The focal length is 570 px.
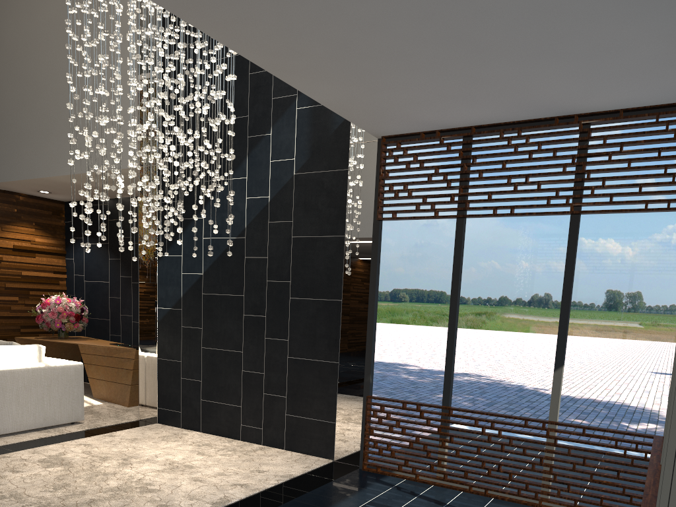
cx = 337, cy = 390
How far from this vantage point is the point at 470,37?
9.37 ft

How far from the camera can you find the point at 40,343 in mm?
8432

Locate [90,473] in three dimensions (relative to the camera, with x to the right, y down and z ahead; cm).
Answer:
(-199, 66, 457)

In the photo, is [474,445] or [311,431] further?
[311,431]

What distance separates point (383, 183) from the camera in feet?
15.5

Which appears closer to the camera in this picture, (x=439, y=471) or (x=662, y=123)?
(x=662, y=123)

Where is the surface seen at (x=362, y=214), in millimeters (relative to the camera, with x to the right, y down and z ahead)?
(207, -1503, 4879)

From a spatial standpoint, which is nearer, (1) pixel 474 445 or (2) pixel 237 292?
(1) pixel 474 445

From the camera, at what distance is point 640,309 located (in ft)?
12.8

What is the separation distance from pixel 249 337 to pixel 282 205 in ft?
4.25

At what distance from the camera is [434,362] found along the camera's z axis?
15.4ft

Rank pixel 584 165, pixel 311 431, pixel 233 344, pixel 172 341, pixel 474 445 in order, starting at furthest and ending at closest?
1. pixel 172 341
2. pixel 233 344
3. pixel 311 431
4. pixel 474 445
5. pixel 584 165

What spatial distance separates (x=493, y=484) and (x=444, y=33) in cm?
313

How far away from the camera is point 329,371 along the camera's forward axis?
5.22 m

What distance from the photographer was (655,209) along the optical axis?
3.69 meters

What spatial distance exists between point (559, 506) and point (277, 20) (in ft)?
11.9

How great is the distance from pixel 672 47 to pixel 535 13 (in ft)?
2.67

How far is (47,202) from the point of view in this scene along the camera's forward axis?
8.62m

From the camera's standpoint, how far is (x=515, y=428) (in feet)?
14.4

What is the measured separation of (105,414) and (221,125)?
3520 millimetres

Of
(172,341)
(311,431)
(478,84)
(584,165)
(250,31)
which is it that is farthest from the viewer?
(172,341)

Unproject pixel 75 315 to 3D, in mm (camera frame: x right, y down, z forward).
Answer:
(-3719, -1054, 8067)

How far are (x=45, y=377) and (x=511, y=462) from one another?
15.1 ft
